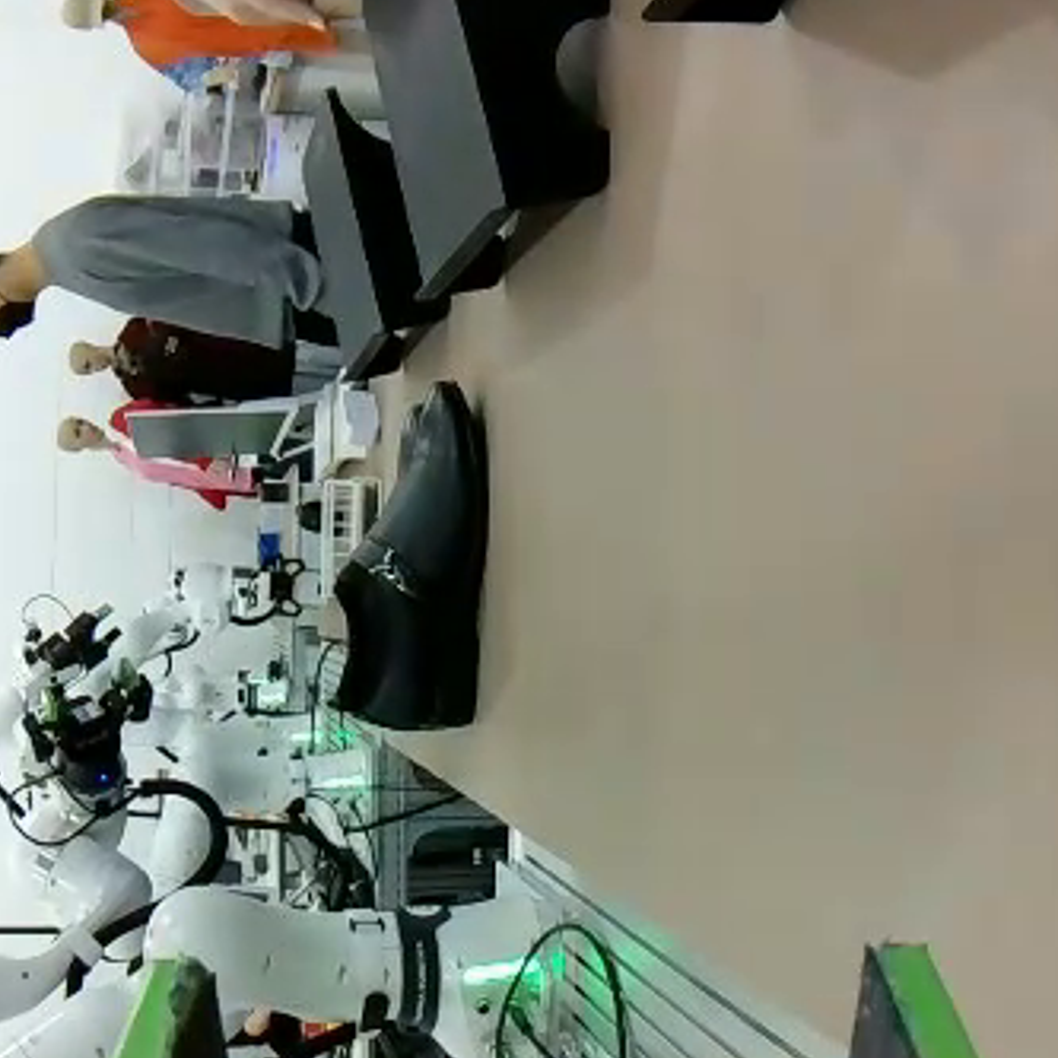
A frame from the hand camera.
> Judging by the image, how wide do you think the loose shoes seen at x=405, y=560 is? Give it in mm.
98 mm
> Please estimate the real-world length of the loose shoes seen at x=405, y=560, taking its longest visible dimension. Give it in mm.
263 mm
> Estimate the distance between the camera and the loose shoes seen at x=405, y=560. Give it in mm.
859 mm
